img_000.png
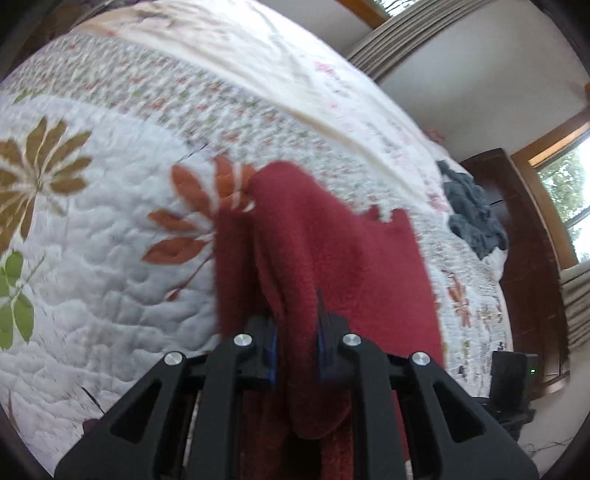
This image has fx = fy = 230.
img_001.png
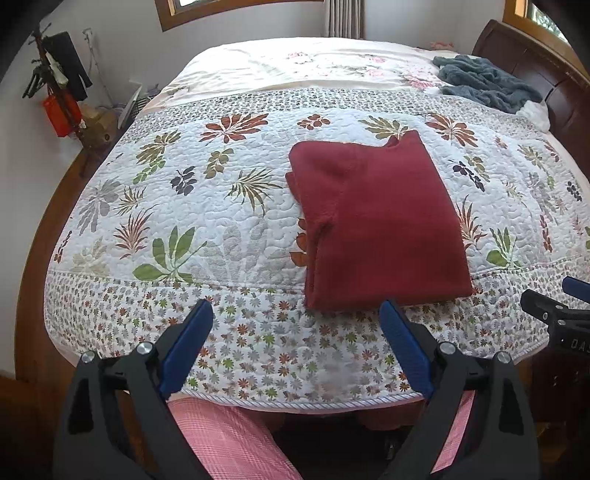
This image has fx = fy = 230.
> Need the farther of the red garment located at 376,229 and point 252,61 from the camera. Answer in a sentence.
Point 252,61, it's more distant.
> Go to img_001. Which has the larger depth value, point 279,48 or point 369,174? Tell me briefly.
Point 279,48, by depth.
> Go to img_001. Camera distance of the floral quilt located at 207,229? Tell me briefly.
Approximately 32.9 centimeters.
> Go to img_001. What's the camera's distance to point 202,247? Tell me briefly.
31.3 centimeters.
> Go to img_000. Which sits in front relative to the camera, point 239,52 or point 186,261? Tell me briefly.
point 186,261
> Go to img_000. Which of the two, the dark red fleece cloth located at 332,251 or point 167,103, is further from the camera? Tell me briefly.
Point 167,103, by depth.
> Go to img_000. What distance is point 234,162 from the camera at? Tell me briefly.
Roughly 21.6 centimeters.
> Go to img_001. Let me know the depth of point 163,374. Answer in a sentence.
That's 6.6 centimeters.
